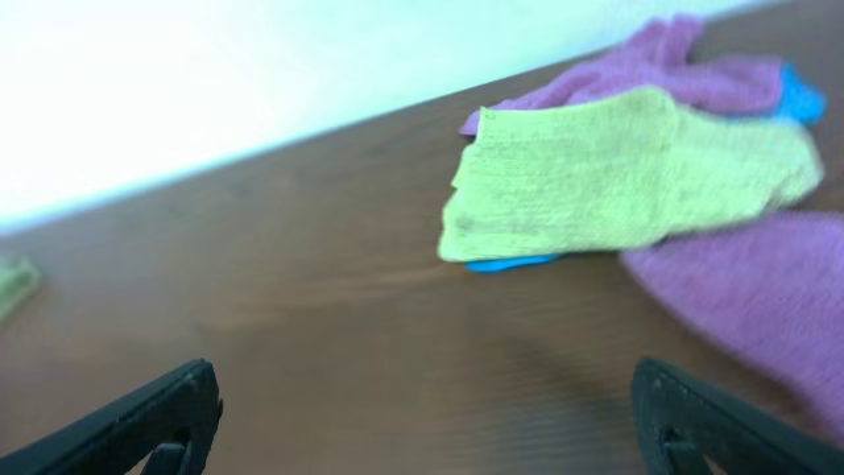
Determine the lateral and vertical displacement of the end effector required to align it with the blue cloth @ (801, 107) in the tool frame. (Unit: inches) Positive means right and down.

[12.1, -0.9]

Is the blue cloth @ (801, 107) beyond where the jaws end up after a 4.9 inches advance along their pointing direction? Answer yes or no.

Yes

